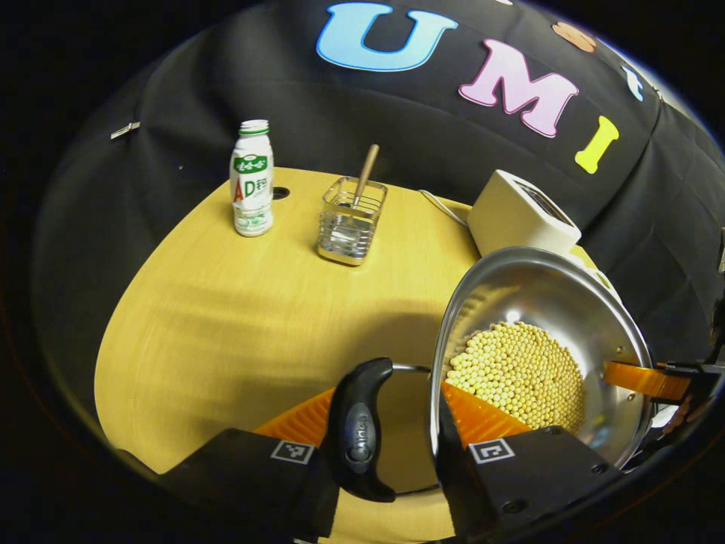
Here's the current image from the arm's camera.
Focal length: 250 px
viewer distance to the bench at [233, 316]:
25.7 cm
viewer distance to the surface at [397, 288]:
34.2 cm
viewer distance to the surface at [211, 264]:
30.2 cm
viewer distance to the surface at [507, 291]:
19.4 cm
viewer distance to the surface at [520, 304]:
20.4 cm
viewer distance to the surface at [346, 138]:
55.7 cm
